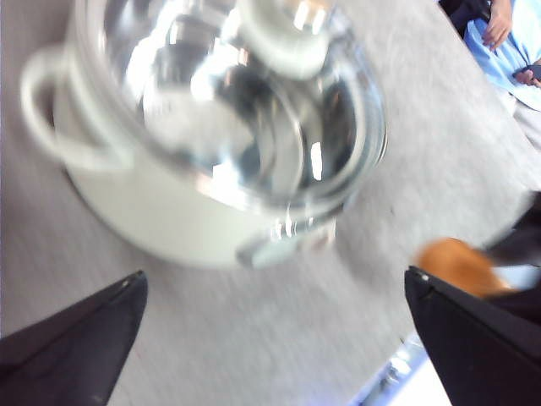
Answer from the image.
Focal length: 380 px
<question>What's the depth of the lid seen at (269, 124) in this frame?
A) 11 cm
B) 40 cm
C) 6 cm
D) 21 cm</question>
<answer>B</answer>
